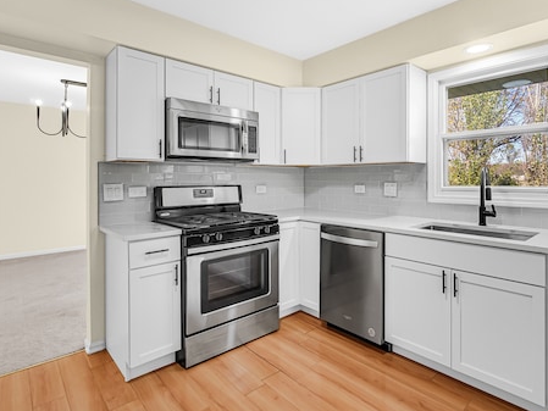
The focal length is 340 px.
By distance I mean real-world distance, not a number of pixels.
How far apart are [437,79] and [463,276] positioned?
1.70m

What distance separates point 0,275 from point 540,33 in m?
6.48

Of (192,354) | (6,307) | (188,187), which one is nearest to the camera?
(192,354)

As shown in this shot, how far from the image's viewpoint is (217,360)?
258 centimetres

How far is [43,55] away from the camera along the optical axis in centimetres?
257

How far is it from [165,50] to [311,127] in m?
1.46

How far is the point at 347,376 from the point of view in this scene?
2249 mm

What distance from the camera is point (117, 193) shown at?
9.32 ft

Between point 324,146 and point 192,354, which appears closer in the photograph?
point 192,354

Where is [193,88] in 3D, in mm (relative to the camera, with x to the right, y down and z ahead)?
(-636, -962, 2827)

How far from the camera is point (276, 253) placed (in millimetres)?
2943

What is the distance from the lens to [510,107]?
2335 mm

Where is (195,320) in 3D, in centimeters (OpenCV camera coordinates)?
(-53, 81, 251)

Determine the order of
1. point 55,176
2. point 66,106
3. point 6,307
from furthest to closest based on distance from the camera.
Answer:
point 55,176 → point 66,106 → point 6,307

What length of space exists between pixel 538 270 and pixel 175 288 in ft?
7.39

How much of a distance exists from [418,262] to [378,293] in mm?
415

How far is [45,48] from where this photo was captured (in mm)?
2547

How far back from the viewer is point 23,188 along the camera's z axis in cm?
604

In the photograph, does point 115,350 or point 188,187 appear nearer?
point 115,350

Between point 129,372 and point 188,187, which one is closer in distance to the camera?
point 129,372

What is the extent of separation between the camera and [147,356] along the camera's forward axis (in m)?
2.40

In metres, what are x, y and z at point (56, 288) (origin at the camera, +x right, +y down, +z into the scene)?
(-2.53, 0.97, 4.42)

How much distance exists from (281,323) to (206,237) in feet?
3.80
